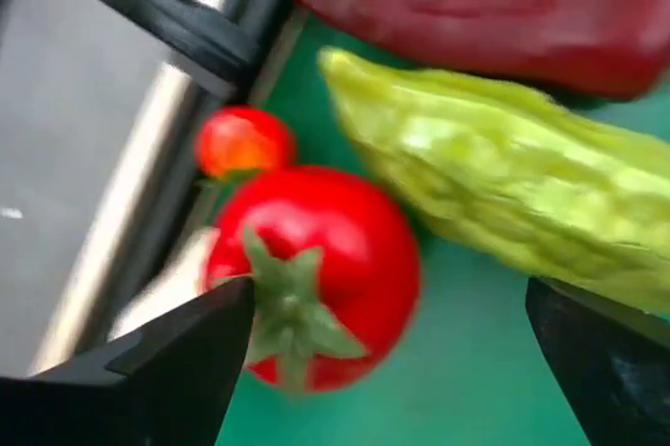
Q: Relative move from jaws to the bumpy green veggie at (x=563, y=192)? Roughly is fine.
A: 4 cm right, 3 cm up and 0 cm forward
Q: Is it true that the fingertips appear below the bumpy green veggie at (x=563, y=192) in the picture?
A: yes
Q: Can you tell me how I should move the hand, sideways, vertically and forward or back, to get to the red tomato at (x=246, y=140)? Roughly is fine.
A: 5 cm left, 3 cm up and 5 cm forward
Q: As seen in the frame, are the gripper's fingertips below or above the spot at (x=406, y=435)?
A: above
